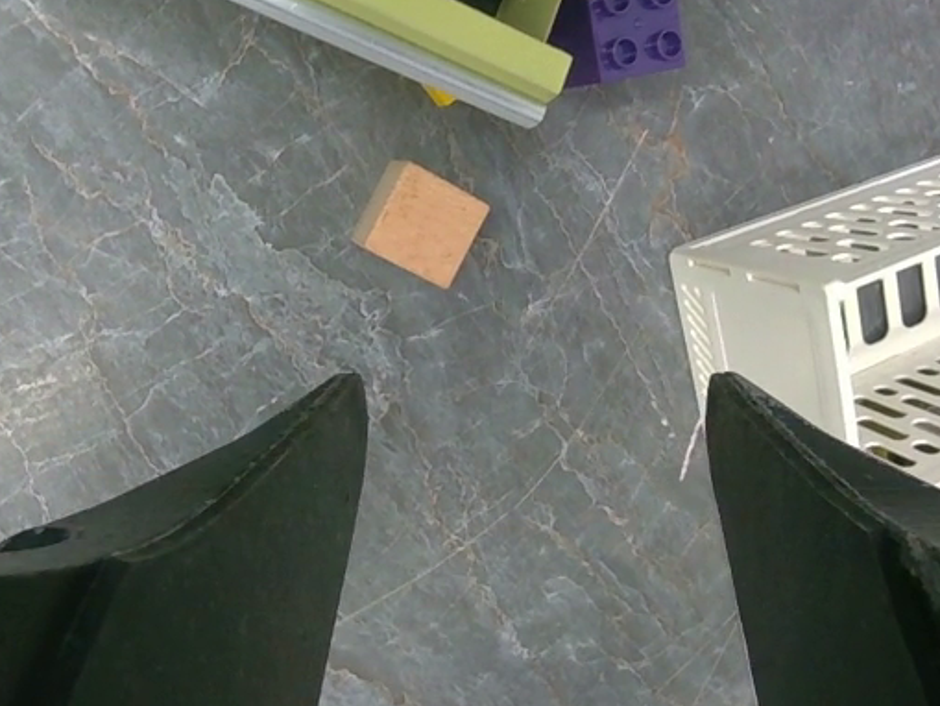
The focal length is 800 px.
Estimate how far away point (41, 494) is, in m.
0.243
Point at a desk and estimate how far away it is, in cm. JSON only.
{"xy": [45, 224], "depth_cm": 23.1}
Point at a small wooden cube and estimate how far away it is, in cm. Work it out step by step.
Position in the image: (421, 224)
Edges: (398, 265), (443, 180)
Apparent size = sqrt((443 - 398)^2 + (265 - 180)^2) = 96 px
Actual size ≈ 2.9 cm
Distance = focal length * actual size / apparent size = 800 * 2.9 / 96 = 24.2 cm
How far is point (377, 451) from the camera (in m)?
0.281
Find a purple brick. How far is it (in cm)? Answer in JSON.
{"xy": [621, 24], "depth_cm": 24.8}
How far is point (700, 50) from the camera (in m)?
0.303
